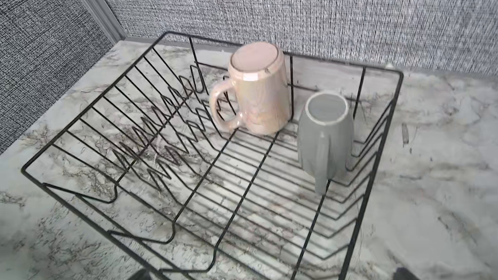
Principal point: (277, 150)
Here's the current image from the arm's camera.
If the camera's axes are x right, y down, z forward, what are the coordinates of the thick loop handle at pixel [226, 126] relative to the camera, in m?

(-0.073, -0.032, 0.400)

